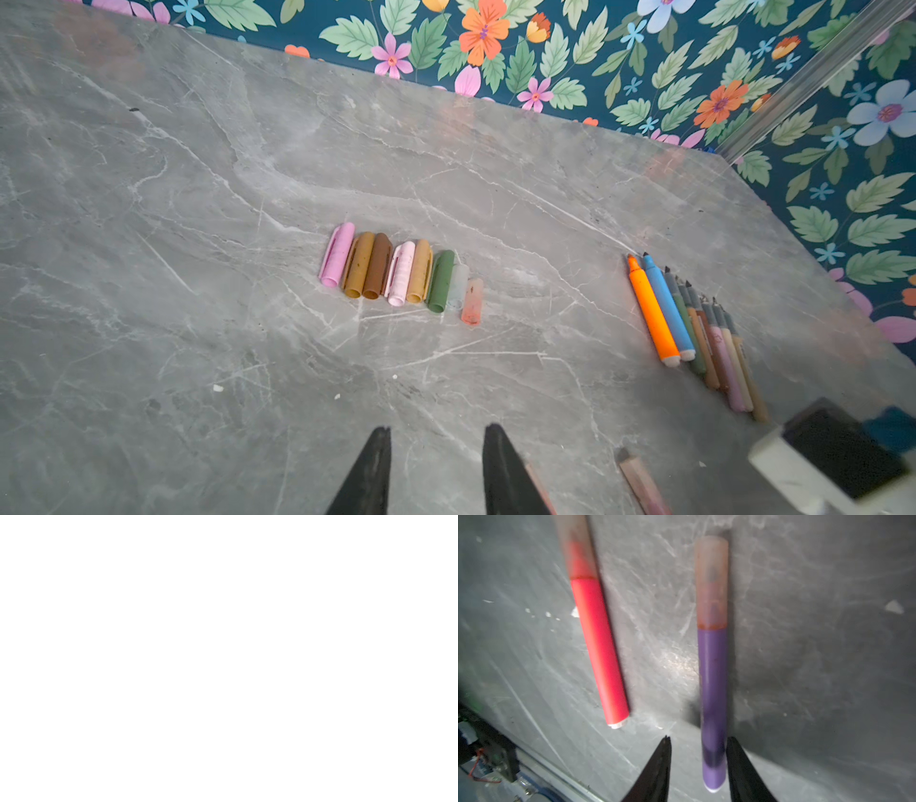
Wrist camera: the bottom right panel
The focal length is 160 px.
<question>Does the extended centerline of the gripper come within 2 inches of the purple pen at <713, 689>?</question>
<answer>yes</answer>
